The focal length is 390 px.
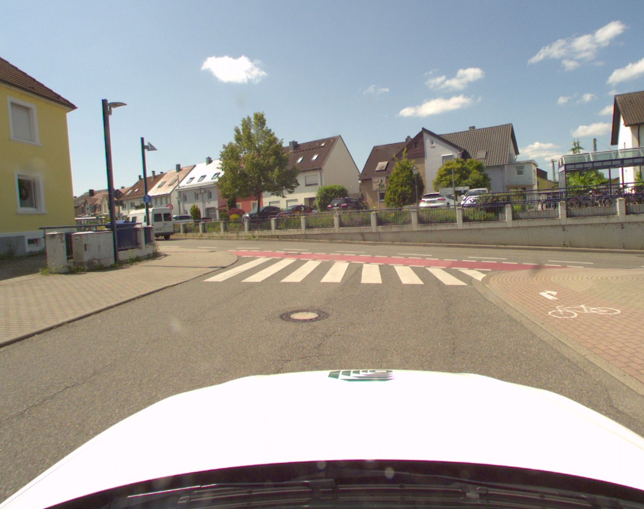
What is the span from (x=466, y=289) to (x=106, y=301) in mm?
7105

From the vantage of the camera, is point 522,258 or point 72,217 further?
point 72,217

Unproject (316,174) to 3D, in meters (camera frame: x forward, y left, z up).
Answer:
(51.86, 0.53, 10.53)

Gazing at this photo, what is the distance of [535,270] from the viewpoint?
37.0 ft

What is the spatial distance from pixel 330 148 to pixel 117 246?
42048mm

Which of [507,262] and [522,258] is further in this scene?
[522,258]

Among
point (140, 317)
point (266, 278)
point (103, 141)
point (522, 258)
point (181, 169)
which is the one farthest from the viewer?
point (181, 169)

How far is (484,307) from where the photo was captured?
6600 mm

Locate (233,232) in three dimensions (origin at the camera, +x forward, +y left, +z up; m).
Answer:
(29.98, 6.44, 1.66)

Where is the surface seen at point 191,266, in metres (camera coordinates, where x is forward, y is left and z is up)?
(13.15, 4.14, -0.35)

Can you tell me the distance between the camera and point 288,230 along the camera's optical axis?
27.1 metres

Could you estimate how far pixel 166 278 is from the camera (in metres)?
10.5

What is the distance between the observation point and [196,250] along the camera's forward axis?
2061cm

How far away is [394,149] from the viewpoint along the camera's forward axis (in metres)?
47.4

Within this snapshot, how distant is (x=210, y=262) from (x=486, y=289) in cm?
943

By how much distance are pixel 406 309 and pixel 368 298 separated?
1.17 metres

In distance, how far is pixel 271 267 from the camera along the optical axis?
12.6m

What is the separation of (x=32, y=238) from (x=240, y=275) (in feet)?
41.3

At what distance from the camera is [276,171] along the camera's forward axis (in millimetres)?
29229

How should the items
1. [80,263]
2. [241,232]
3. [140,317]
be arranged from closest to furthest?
1. [140,317]
2. [80,263]
3. [241,232]

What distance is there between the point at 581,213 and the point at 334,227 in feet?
46.0

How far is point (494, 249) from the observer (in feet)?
64.2
